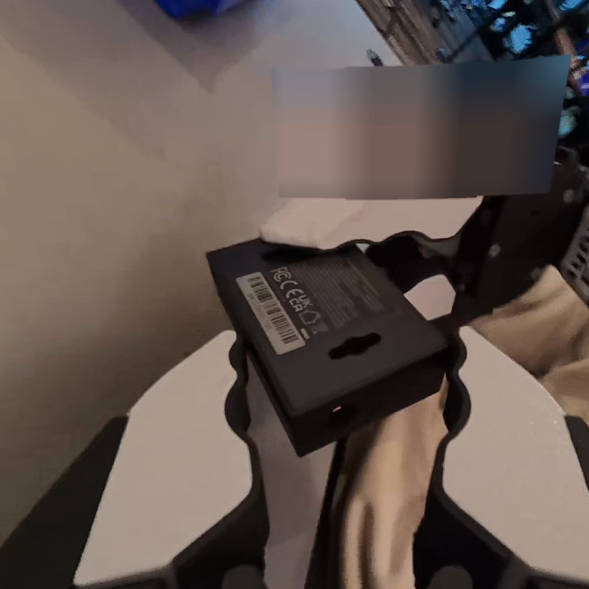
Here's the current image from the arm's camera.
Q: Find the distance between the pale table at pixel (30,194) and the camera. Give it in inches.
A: It's 7.6 in away.
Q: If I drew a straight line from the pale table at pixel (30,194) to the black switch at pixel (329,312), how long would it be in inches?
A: That's roughly 5.6 in.
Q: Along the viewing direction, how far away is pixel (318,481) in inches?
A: It's 8.0 in away.
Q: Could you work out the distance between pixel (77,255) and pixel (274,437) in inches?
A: Estimated: 4.7 in.
